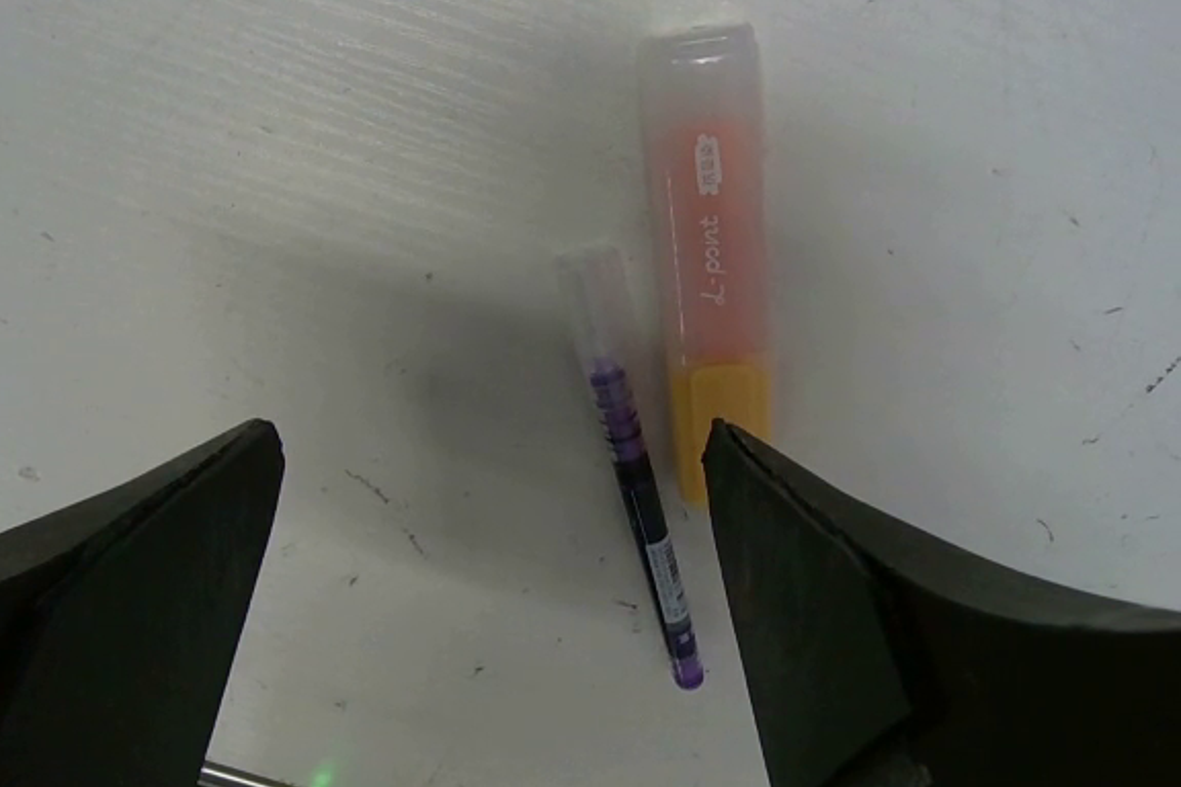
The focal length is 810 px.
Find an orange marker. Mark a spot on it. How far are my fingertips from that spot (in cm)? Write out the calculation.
Where the fingertips would meet: pixel (491, 440), depth ≈ 14.9 cm
Orange marker: pixel (710, 236), depth ≈ 17.8 cm
Ahead = object depth - fingertip depth = 17.8 - 14.9 = 2.9 cm
Right of the fingertips ≈ 4.7 cm
Down from the fingertips ≈ -4.2 cm
Distance = √(ahead² + right² + down²) = √(2.9² + 4.7² + (-4.2)²) = 6.9 cm
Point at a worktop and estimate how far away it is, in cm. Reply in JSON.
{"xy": [177, 93], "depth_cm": 18.2}
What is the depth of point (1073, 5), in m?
0.161
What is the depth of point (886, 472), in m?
0.213
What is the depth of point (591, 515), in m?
0.227
